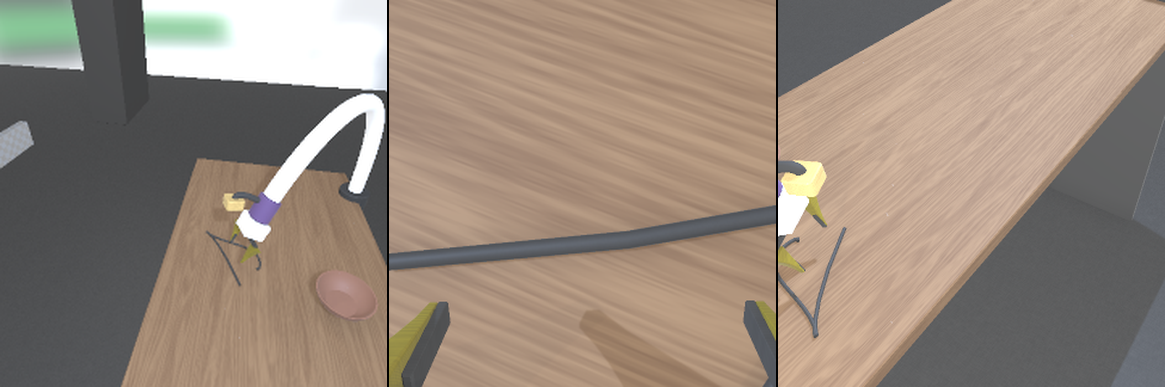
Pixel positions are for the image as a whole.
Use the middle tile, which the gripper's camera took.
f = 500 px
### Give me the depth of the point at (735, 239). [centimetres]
The point at (735, 239) sits about 15.2 centimetres away.

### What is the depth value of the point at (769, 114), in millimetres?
Looks like 154 millimetres.

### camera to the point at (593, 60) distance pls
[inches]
6.5 inches from the camera.

